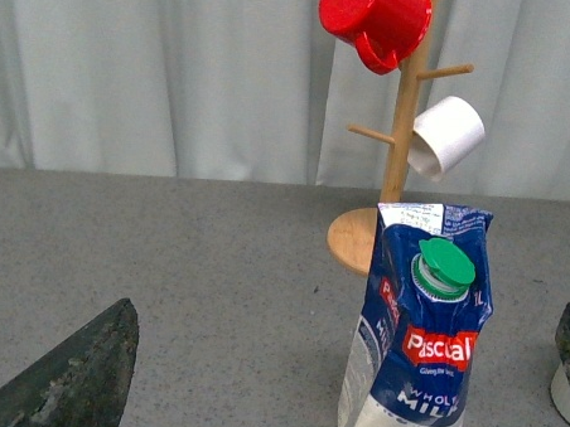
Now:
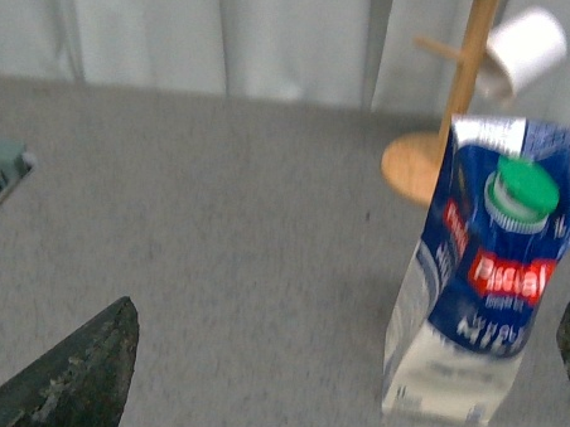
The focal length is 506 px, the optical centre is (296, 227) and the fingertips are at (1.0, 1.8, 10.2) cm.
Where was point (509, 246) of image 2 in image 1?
[435, 320]
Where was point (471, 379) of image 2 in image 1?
out of view
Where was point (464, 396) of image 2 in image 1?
out of view
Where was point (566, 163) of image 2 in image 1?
[480, 241]
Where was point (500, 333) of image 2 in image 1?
[435, 403]
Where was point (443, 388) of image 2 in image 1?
out of view
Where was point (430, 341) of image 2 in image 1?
[375, 414]
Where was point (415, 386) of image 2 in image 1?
out of view
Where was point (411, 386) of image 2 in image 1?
out of view
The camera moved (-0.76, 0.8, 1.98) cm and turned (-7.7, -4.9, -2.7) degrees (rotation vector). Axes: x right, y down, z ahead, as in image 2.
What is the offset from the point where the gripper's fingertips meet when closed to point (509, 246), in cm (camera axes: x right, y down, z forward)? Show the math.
Match in image 1: (435, 320)
Lens distortion: small
With the camera's turn undone = (435, 320) rotated by (7.7, 4.9, 2.7) degrees = (477, 260)
Shift in x = 477 - 509 = -32 px
Pixels from centre = 477 - 296 = 181 px
Depth = (focal length * move right - pixels from centre * move ahead) / shift = (506 * (-0.76) - 181 * 1.98) / (-32) = (-384.56 - 358.38) / (-32) = -742.94 / (-32) = 23.2 cm
Right of the camera = (x - centre x) * depth / focal length = (509 - 296) * 23.2 / 506 = 9.8 cm
Down from the camera = (y - centre y) * depth / focal length = (246 - 227) * 23.2 / 506 = 0.9 cm
Offset = (right, down, depth) - fingertips = (9.8, 0.9, 23.2) - (1.0, 1.8, 10.2) = (8.8, -0.9, 13.0) cm
If I closed now, would that point be between the fingertips? no
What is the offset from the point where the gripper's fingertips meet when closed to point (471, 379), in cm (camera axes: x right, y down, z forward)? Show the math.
Match in image 1: out of view, so can't triangulate
Depth by eye: about 30.0 cm
Right of the camera = (x - centre x) * depth / focal length = (471 - 296) * 30.0 / 506 = 10.4 cm
Down from the camera = (y - centre y) * depth / focal length = (379 - 227) * 30.0 / 506 = 9.0 cm
Offset = (right, down, depth) - fingertips = (10.4, 9.0, 30.0) - (1.0, 1.8, 10.2) = (9.4, 7.2, 19.8) cm
If I closed now, would that point be between the fingertips? no
